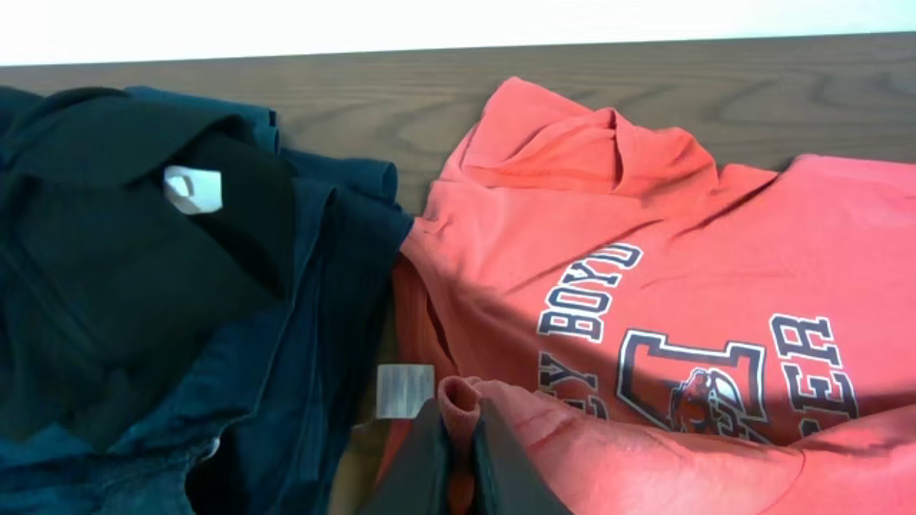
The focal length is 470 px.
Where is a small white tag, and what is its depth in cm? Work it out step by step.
Location: (405, 388)
Opposite edges: (405, 365), (405, 418)
Apparent span = 418 - 365 = 53 px
True span: about 3.1 cm
Depth = focal length * true span / apparent span = 470 * 3.1 / 53 = 27.5 cm
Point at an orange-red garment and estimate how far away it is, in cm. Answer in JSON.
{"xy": [673, 291], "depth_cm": 35.2}
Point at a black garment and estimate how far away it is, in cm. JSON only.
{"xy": [129, 273], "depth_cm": 19.6}
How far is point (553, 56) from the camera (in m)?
0.459
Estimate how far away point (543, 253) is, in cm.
35.3
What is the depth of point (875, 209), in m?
0.415
